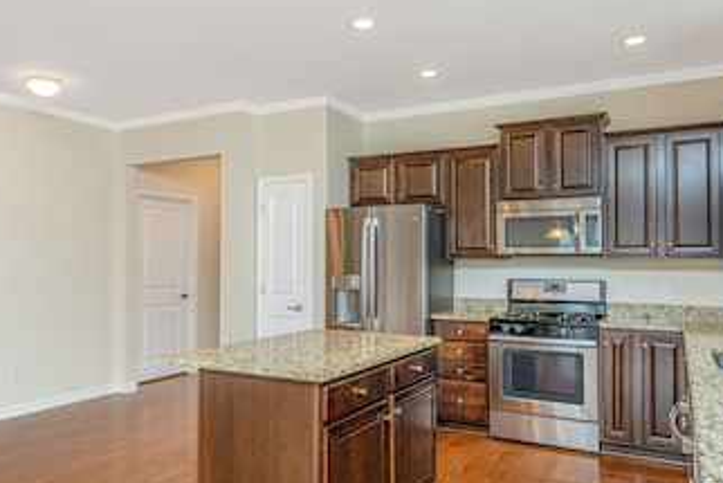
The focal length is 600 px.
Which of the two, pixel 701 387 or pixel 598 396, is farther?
pixel 598 396

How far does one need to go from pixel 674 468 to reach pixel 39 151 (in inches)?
224

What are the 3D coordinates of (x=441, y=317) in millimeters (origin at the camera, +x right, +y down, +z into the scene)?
(624, 636, 4853)

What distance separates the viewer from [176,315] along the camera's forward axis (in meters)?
7.29

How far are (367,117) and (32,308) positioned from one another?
3612mm

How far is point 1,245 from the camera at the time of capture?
498 centimetres

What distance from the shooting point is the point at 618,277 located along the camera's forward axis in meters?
4.90

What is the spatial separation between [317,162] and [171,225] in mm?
2733

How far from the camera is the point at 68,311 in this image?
5541mm

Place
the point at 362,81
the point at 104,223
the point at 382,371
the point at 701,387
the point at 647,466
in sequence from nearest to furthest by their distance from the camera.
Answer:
the point at 701,387 → the point at 382,371 → the point at 647,466 → the point at 362,81 → the point at 104,223

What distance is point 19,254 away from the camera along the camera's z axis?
5.13 m

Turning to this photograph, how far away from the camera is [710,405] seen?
1885 millimetres

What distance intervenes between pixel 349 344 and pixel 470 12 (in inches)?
81.4

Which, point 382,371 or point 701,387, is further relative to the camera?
point 382,371

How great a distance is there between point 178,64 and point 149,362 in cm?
376

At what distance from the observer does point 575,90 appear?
5.13m

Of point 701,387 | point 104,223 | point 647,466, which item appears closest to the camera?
point 701,387

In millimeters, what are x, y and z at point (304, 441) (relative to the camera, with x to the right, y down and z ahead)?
(-235, 802, 2312)

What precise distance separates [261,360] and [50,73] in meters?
3.34

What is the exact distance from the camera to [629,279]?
487 cm

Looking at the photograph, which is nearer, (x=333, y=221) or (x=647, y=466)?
(x=647, y=466)

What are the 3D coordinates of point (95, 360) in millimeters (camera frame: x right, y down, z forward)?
(-2707, 1216, 5801)

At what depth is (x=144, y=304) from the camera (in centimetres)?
674
